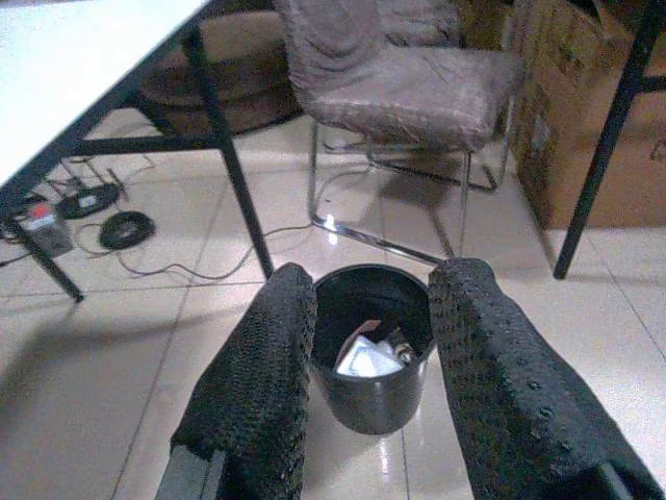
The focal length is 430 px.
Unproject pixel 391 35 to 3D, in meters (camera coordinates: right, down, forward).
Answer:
(0.157, -0.608, 1.204)

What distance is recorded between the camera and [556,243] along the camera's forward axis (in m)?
1.073

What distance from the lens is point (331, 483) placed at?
75.9 centimetres

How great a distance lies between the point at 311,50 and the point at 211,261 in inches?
23.66

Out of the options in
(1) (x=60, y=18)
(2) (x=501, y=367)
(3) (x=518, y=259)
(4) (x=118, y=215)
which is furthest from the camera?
(4) (x=118, y=215)

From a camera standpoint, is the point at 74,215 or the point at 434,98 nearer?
the point at 434,98

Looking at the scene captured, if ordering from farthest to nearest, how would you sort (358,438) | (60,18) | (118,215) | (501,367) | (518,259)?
(118,215)
(518,259)
(358,438)
(60,18)
(501,367)

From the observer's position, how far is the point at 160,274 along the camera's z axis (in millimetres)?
1157

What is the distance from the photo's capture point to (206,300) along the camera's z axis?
3.530 ft

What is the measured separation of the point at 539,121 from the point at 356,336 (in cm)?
75.2

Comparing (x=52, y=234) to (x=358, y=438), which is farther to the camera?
(x=52, y=234)

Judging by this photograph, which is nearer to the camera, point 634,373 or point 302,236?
point 634,373

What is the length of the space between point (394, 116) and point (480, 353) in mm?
837

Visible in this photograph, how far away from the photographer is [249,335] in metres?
0.070

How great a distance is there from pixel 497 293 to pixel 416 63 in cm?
102.8

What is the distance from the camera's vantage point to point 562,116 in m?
0.972

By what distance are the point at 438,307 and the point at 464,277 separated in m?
0.012

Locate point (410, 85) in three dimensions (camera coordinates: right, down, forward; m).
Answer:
(0.159, -0.352, 0.912)

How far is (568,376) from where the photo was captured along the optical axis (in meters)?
0.061

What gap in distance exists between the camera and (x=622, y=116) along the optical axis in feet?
2.400

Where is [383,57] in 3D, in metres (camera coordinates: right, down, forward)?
(0.115, -0.473, 1.045)

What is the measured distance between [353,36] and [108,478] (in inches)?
42.22

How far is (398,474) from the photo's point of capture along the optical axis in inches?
29.70
